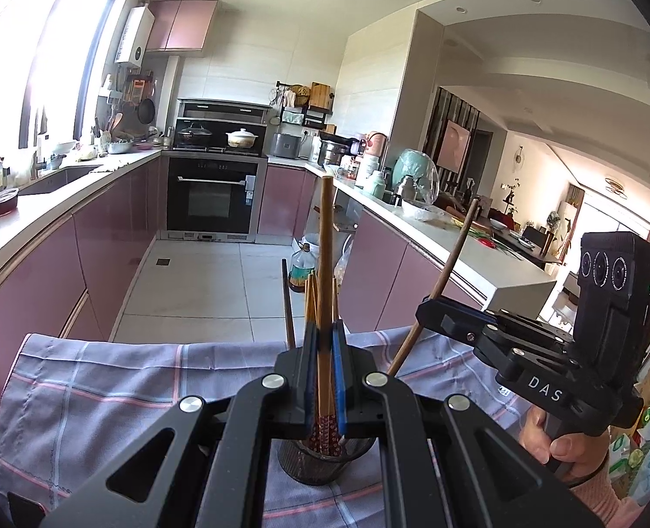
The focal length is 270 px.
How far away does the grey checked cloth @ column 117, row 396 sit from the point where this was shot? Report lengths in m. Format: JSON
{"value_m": 0.24}
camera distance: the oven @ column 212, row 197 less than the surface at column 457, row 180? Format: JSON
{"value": true}
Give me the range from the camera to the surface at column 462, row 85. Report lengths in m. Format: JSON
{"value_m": 2.36}
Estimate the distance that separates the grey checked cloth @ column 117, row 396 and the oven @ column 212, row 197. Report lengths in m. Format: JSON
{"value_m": 2.10}
